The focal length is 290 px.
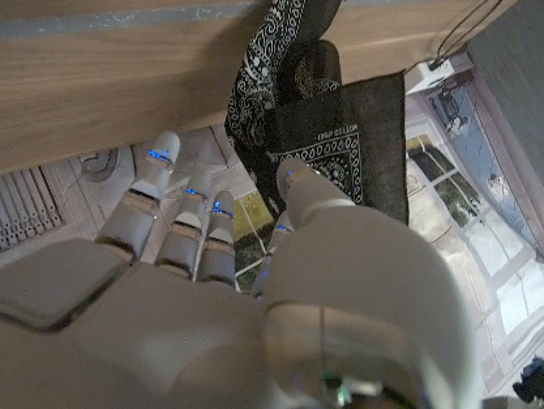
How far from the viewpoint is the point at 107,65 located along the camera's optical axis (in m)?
0.345

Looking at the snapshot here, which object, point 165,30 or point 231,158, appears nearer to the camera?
point 165,30

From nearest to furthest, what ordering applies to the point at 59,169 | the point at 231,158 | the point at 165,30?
the point at 165,30
the point at 59,169
the point at 231,158

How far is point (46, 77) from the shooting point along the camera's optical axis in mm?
317

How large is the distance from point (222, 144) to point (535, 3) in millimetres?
1903

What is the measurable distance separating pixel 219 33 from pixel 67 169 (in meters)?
0.345

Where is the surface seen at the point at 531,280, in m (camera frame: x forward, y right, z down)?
(0.746, 0.630, 0.172)

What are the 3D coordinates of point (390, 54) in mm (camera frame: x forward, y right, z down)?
(693, 267, -315)

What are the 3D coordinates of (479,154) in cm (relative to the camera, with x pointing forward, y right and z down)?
(94.2, 63.3, -13.9)

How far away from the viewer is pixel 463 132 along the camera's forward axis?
3.097ft

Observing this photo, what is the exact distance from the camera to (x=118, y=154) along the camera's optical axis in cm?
53.0

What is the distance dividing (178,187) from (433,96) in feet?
2.727

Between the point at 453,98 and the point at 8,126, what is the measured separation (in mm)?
1101

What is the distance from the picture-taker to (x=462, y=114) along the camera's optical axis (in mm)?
952

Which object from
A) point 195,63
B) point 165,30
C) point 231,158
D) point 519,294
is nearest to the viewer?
point 165,30

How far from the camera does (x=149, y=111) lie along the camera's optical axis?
46.4 cm

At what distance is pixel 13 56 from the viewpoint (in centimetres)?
27.9

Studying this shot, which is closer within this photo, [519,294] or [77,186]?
[77,186]

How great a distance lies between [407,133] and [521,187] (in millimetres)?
445

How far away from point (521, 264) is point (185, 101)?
845 mm

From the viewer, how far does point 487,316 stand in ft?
2.234

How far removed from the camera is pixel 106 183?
20.14 inches

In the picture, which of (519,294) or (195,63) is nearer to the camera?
(195,63)
